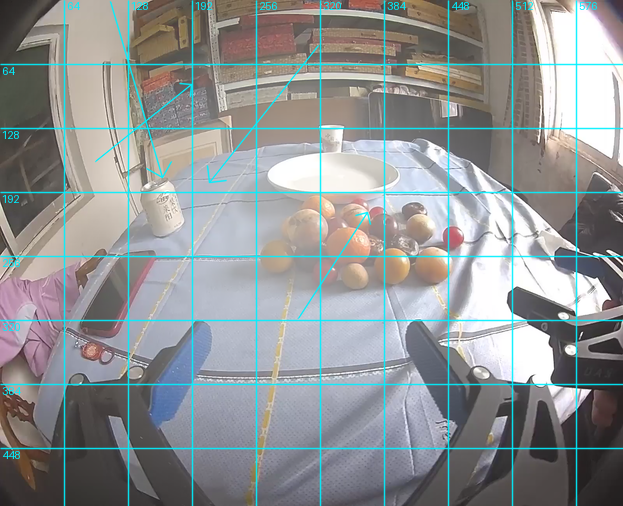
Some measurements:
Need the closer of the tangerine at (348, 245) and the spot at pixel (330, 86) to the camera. tangerine at (348, 245)
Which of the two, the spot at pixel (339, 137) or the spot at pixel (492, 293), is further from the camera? spot at pixel (339, 137)
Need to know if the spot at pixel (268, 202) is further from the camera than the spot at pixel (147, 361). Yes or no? yes
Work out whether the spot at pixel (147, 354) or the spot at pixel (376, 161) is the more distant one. spot at pixel (376, 161)
